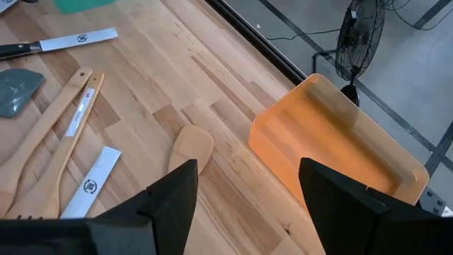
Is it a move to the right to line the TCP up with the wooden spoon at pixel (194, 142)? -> no
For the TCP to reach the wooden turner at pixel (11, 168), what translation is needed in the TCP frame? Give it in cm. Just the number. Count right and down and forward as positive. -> -30.6, 10.4, 16.9
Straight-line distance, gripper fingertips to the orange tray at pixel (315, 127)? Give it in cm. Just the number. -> 37.1
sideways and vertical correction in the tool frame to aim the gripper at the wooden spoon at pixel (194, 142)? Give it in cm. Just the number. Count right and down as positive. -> -7.3, 10.3
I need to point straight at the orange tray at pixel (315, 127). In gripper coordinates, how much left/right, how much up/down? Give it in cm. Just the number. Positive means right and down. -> 15.2, 10.1
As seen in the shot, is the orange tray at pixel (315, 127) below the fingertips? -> no
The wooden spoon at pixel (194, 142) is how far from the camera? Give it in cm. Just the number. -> 38.3
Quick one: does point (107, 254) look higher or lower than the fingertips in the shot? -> lower
